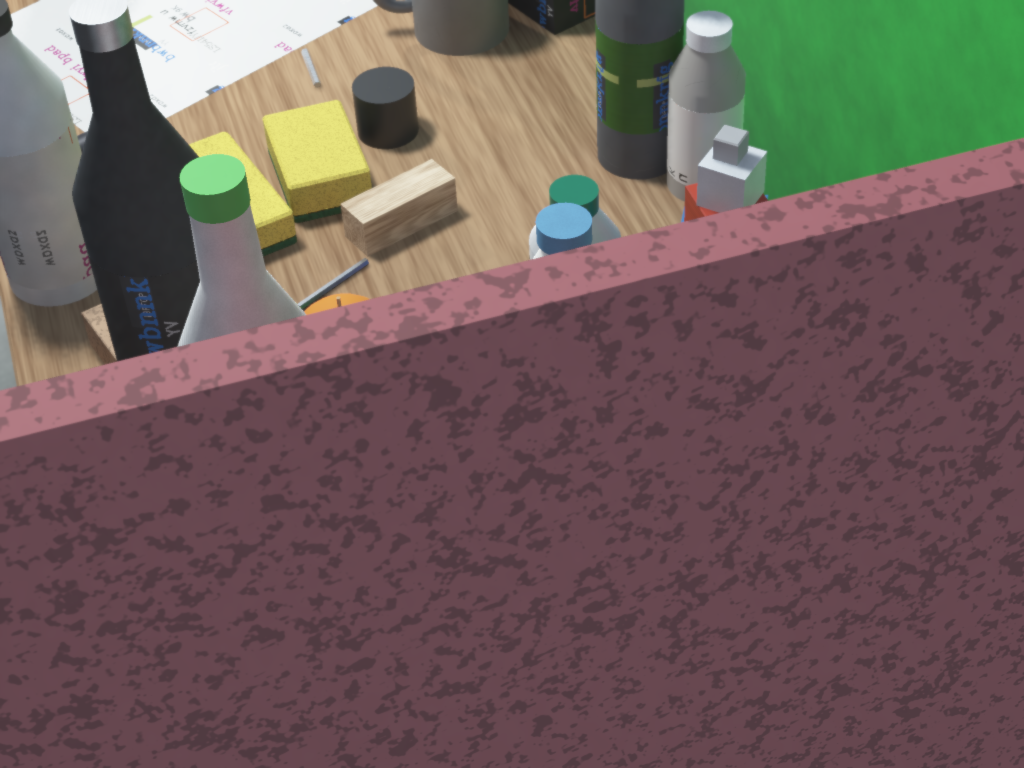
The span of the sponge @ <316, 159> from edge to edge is 0.2 feet.
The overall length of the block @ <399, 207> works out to 0.3 feet.
